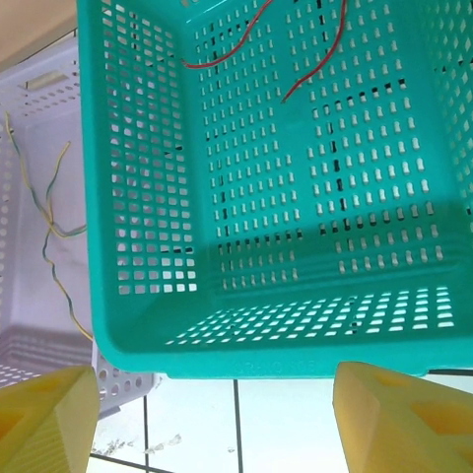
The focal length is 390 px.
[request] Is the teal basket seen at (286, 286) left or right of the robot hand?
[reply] Right.
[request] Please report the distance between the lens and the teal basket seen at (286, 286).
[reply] 30.4 cm.
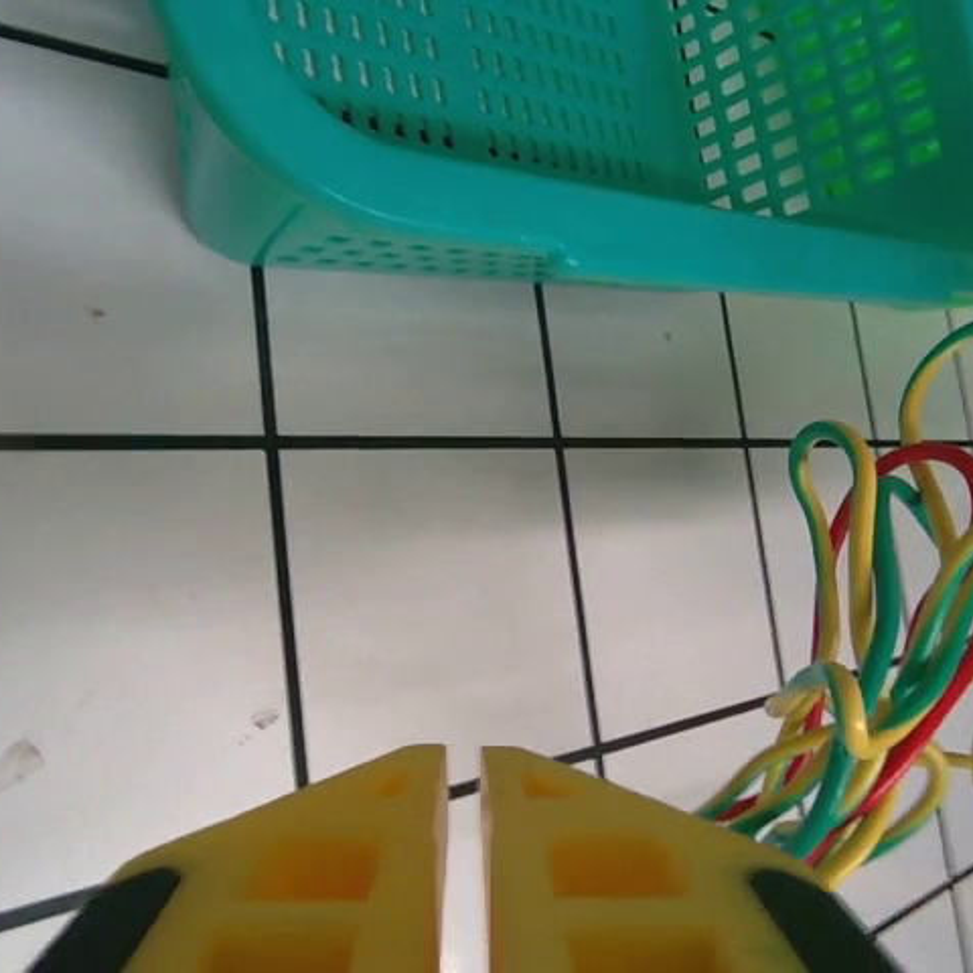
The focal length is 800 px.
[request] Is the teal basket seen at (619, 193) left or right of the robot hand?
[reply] Right.
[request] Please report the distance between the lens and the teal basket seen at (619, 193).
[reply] 14.1 cm.
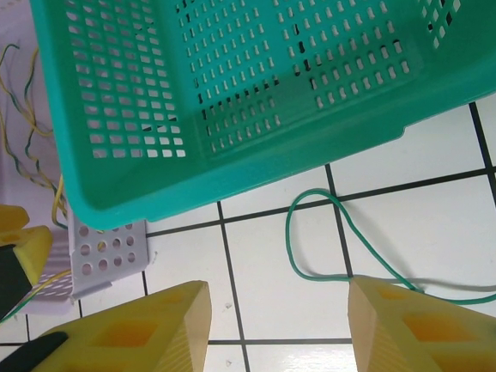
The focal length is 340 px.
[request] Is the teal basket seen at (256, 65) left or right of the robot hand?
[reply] Left.
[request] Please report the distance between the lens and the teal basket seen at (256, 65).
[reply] 27.5 cm.
